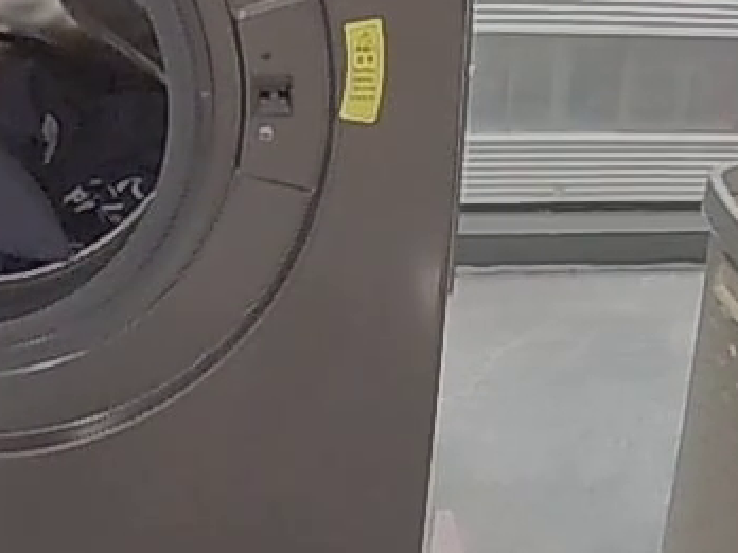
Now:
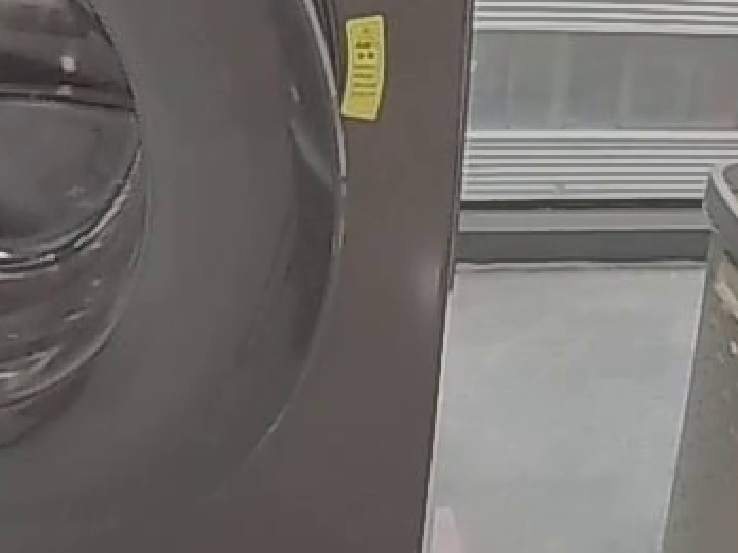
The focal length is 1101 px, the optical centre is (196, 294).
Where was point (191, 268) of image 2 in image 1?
[191, 271]
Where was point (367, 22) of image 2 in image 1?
[366, 26]
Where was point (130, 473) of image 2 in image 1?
[130, 476]
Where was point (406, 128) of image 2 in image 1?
[404, 132]
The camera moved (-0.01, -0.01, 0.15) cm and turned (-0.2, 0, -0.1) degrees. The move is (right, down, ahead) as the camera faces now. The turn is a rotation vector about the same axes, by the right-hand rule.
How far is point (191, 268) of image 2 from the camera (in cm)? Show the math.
Match in image 1: (191, 271)
Lens distortion: small
Corrected for the turn = (191, 271) rotated by (0.2, 0, 0.1) degrees = (191, 267)
Shift in y = 267 - 268 = -1 px, too small to triangulate
Depth ≈ 62.3 cm
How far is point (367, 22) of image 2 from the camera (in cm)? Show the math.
Match in image 1: (366, 26)
Lens distortion: small
Corrected for the turn = (366, 26) rotated by (0.2, 0, 0.1) degrees = (367, 22)
Shift in x = 367 - 367 = 0 px, too small to triangulate
Depth ≈ 54.7 cm
